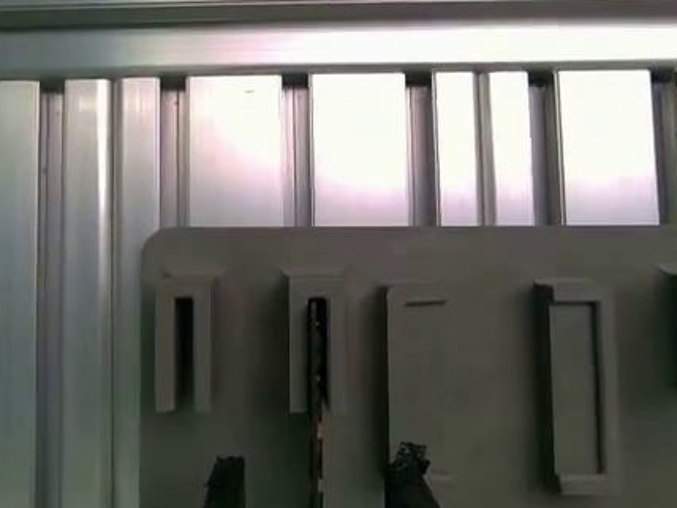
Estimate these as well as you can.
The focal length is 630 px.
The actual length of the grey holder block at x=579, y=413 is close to 6.0cm.
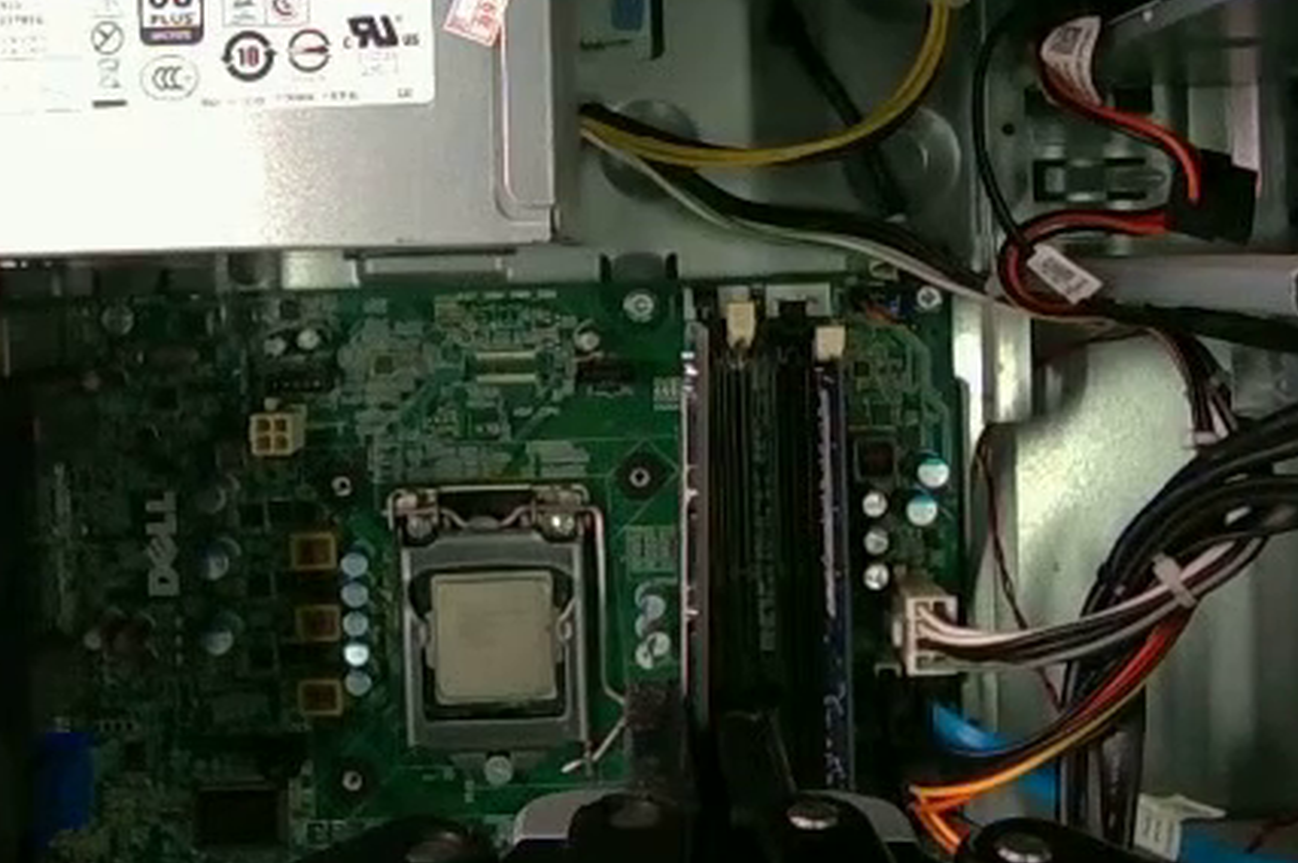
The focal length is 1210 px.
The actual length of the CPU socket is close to 6.6cm.
